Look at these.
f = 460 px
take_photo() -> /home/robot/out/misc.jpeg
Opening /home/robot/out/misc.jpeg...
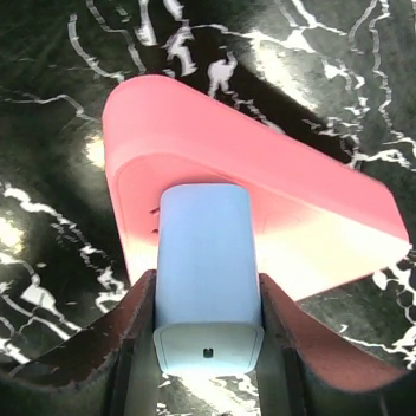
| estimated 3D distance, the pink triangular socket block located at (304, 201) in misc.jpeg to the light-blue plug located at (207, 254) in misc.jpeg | 1.9 in |
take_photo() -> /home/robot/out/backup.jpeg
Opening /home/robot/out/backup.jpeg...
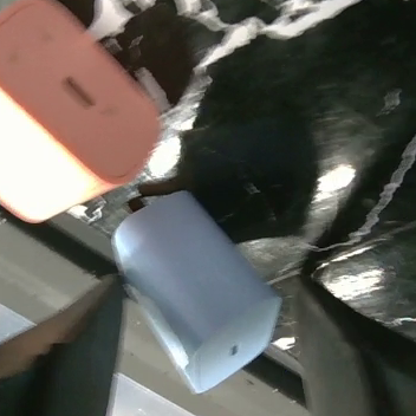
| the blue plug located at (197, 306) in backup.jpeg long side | 2.3 in |
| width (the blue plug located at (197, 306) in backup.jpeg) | 1.4 in |
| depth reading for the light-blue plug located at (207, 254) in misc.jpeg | 4.9 in |
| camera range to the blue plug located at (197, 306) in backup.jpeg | 5.0 in |
